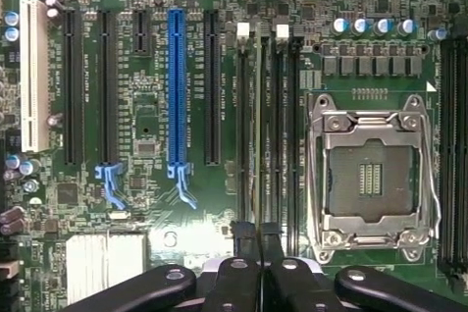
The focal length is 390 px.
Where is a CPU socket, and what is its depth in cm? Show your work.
Position in the image: (371, 189)
Edges: (372, 111), (373, 248)
Size in pixels = sqrt((373 - 372)**2 + (248 - 111)**2) = 137 px
Real size ~ 8.3 cm
Depth = focal length * real size / size in pixels = 390 * 8.3 / 137 = 23.6 cm
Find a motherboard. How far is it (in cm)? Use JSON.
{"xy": [259, 79], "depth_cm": 22.7}
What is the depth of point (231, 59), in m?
0.233
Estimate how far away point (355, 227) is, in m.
0.233
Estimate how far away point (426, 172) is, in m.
0.237
